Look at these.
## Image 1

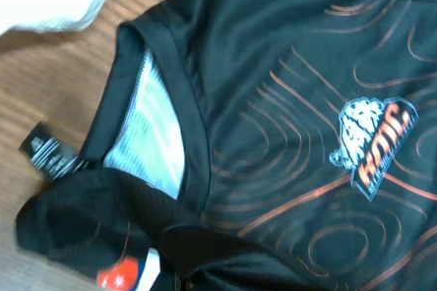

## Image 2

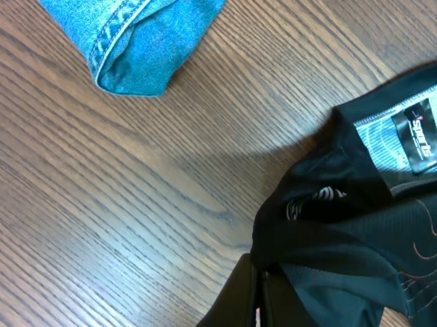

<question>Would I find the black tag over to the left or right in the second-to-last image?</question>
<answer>left</answer>
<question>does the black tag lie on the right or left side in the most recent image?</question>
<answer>right</answer>
